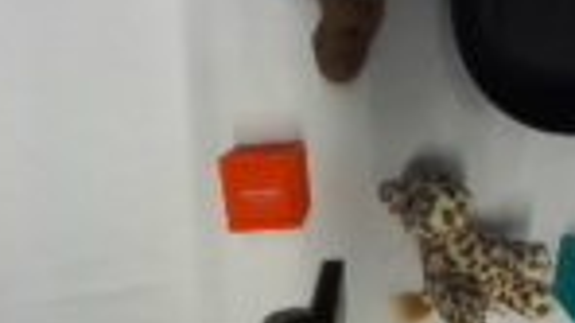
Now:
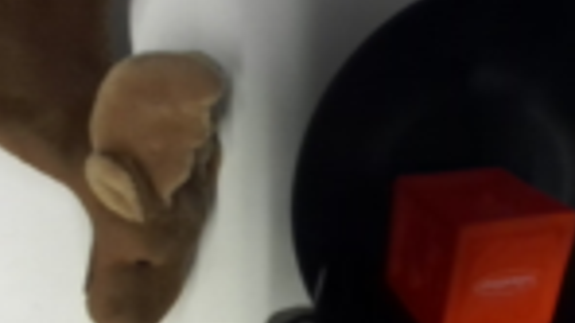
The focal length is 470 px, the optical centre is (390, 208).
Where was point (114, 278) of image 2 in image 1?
[338, 38]
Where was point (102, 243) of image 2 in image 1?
[332, 15]
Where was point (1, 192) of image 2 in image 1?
out of view
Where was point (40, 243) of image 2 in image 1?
[273, 32]
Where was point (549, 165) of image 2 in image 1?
out of view
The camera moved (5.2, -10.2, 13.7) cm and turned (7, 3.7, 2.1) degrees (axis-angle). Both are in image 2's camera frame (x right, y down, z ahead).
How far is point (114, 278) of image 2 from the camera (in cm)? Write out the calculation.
In image 1: (338, 38)
Lens distortion: small
Corrected for the turn = (338, 38) rotated by (-7, -3.7, -2.1) degrees = (304, 102)
Shift in x = 304 - 114 = 190 px
Pixels from centre = 304 - 390 = -86 px
Depth = (focal length * move right - pixels from centre * move ahead) / shift = (470 * 5.2 - (-86) * 13.7) / 190 = (2444 - (-1178.2)) / 190 = 3622.2 / 190 = 19.1 cm
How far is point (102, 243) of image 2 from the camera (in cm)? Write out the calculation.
In image 1: (332, 15)
Lens distortion: small
Corrected for the turn = (332, 15) rotated by (-7, -3.7, -2.1) degrees = (298, 80)
Shift in x = 298 - 102 = 196 px
Pixels from centre = 298 - 390 = -92 px
Depth = (focal length * move right - pixels from centre * move ahead) / shift = (470 * 5.2 - (-92) * 13.7) / 196 = (2444 - (-1260.4)) / 196 = 3704.4 / 196 = 18.9 cm
